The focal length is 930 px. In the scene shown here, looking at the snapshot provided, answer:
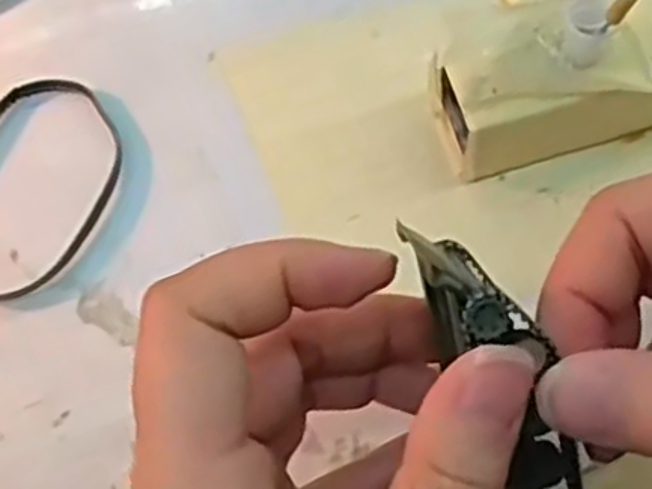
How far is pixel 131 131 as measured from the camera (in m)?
0.294

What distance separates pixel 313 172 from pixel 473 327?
12.4 cm

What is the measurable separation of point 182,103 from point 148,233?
0.044 meters

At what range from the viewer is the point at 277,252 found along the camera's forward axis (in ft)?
0.593

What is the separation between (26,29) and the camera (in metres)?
0.310

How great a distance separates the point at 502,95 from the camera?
0.814 ft

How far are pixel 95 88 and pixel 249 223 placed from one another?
0.219 feet

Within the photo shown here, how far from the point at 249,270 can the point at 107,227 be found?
4.56 inches

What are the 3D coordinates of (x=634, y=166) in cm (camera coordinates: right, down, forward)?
(9.7, -2.5, 28.1)

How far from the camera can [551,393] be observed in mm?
168

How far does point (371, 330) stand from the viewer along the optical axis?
0.683 ft

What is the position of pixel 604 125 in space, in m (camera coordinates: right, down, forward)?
(0.078, -0.033, 0.250)

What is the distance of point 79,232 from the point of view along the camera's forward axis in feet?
0.929

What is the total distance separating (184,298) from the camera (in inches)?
6.94

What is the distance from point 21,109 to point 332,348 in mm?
145

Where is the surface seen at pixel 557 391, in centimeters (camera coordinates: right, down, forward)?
(4.3, 2.7, 16.8)

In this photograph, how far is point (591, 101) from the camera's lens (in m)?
0.249

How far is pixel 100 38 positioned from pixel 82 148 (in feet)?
0.126
